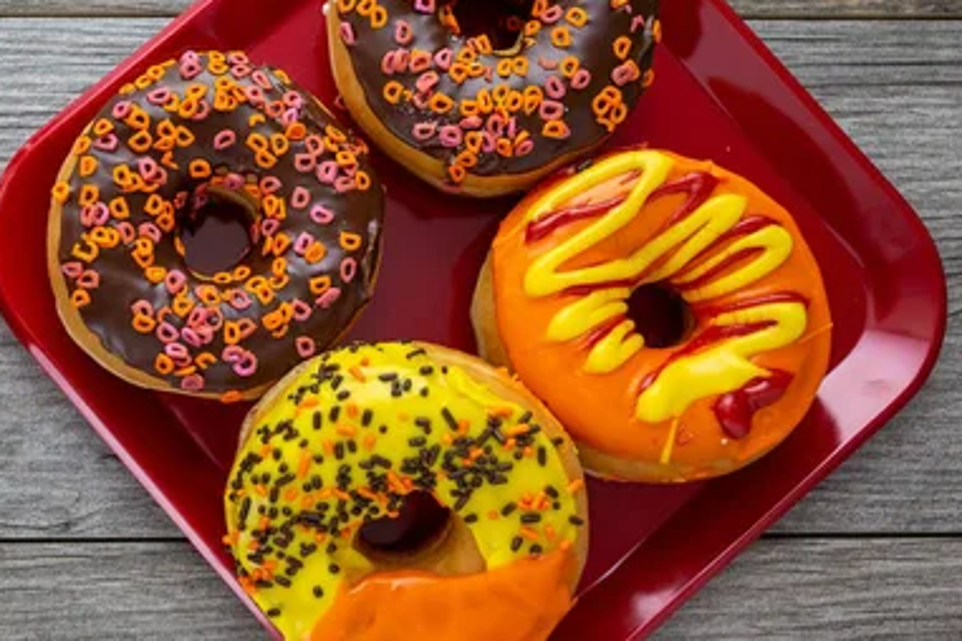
Please report the distance between the lens and the donut at (700, 294). (in inches) A rough figure will do.
22

What's the distance between the donut at (700, 294) and the red ceramic tray at (440, 288) (inches)? A rough figure will do.
3

How far away does the chocolate donut with sprinkles at (539, 23) sit from the point where this was shot (inches)? A rough figure will do.
22

Compute the depth of the red ceramic tray at (440, 288) in camera coordinates. (in inches) A rough figure will do.
23

Say the depth of the yellow glazed donut at (377, 483). (in inches) A rough figure will do.
22

Pixel (450, 109) is how far from the camera (inches)? A rough figure will do.
22

